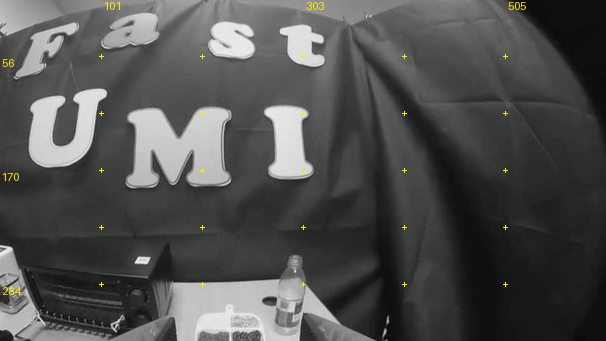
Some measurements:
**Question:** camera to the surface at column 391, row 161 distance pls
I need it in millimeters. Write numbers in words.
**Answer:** eight hundred fifty-five millimetres

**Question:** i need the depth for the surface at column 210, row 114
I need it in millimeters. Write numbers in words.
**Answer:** seven hundred fifty-five millimetres

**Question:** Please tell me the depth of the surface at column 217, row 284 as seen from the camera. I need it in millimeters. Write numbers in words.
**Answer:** six hundred fifty-eight millimetres

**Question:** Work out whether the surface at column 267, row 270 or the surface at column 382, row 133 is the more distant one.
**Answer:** the surface at column 382, row 133

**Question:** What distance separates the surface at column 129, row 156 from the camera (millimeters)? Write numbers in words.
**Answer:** six hundred forty-one millimetres

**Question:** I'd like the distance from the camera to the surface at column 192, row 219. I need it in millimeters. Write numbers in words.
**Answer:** six hundred ninety-eight millimetres

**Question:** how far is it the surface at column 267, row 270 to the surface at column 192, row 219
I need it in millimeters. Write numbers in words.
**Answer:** three hundred ten millimetres

